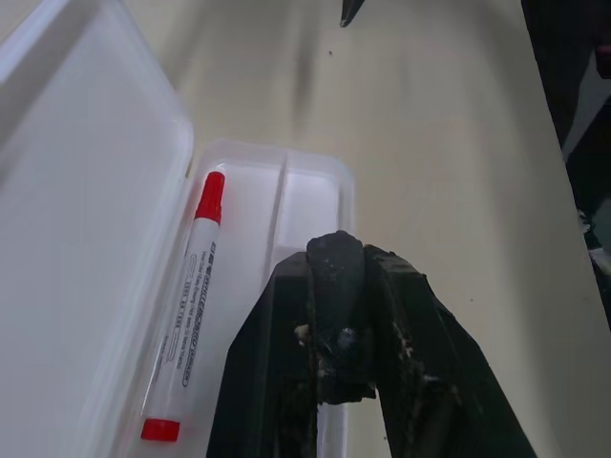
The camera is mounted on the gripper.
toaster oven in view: 0
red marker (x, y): (189,311)
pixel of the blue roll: not in the image
